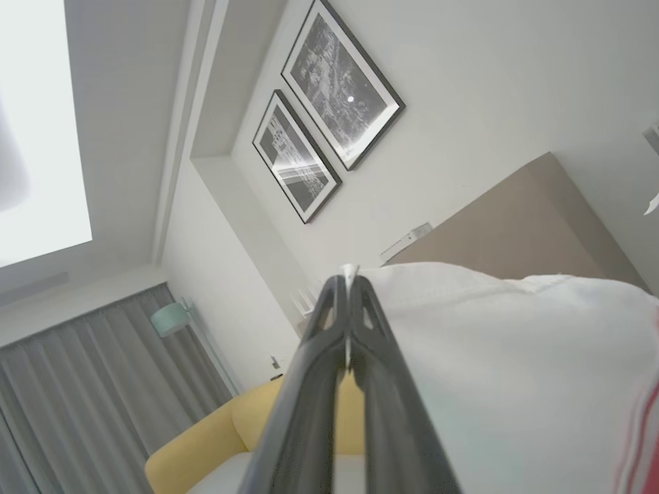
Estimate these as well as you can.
Can the camera see the yellow armchair right now?
Answer:
yes
the depth at the point at (296, 40)? Answer in centimetres. Round it. Write numbers in words.
Answer:
one hundred fifty-two centimetres
